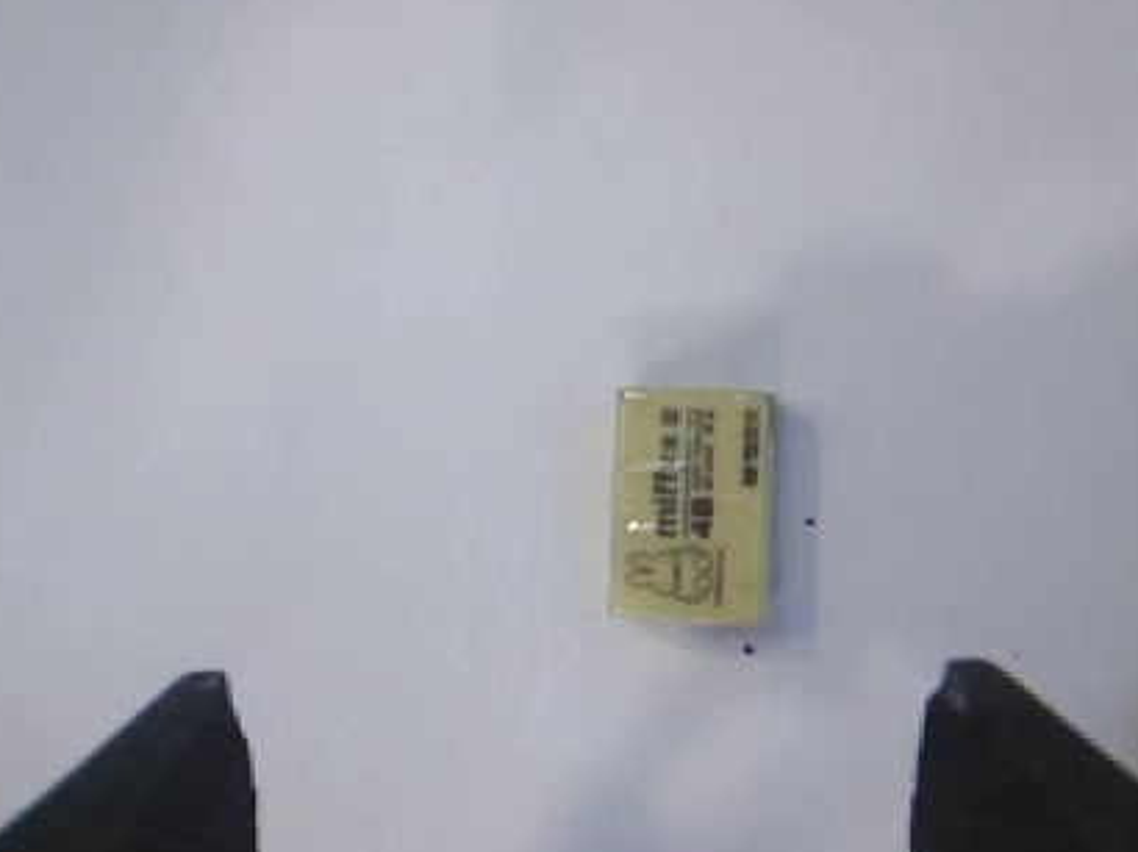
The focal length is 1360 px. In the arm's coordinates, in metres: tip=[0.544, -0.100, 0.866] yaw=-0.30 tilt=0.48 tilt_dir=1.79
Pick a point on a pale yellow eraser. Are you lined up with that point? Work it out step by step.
Pale yellow eraser: at (698, 512)
Going straight down, the gripper lands at: (684, 600)
Gap right in the image ≈ 0.002 m
Gap up in the image ≈ 0.012 m
Image right, in the arm's axes = (cos(yaw), sin(yaw)) = (cos(-0.30), sin(-0.30)) = (0.955, -0.296)
Image up, in the arm's axes = (-sin(yaw), cos(yaw)) = (0.296, 0.955)
Move = gap right * image right + gap up * image up = 0.002 * (0.955, -0.296) + 0.012 * (0.296, 0.955) = (0.005, 0.011) m
Goal = tip + move = (0.544, -0.100) + (0.005, 0.011) = (0.549, -0.089) m
Distance to move = sqrt(0.005^2 + 0.011^2) = 0.012 m
Lined up (within 0.02 m)? 0.012 < 0.02, so yes
